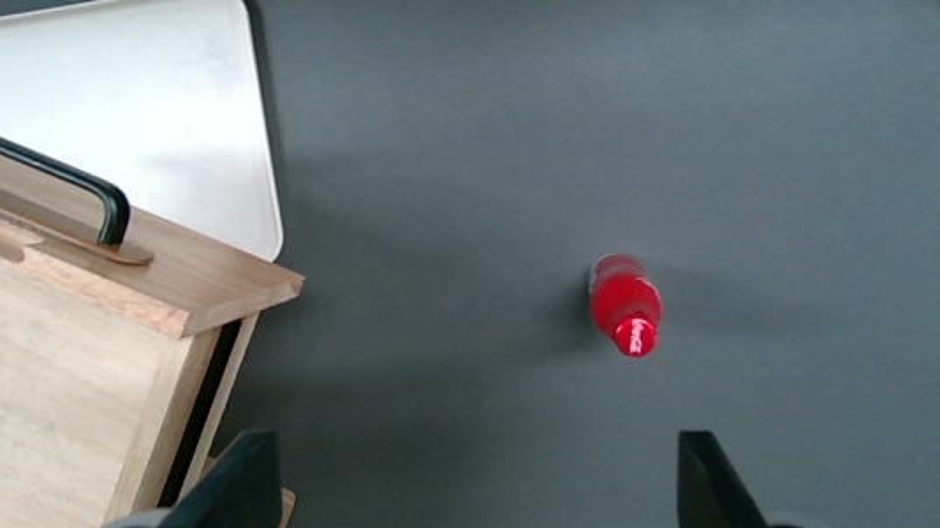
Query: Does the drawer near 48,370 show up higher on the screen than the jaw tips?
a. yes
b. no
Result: a. yes
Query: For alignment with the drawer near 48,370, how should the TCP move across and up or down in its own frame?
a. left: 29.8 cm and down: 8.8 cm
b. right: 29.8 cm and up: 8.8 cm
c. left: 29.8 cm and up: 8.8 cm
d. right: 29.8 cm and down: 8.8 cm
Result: a. left: 29.8 cm and down: 8.8 cm
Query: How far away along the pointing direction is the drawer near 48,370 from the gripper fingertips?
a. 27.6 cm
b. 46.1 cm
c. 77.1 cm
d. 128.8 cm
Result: a. 27.6 cm
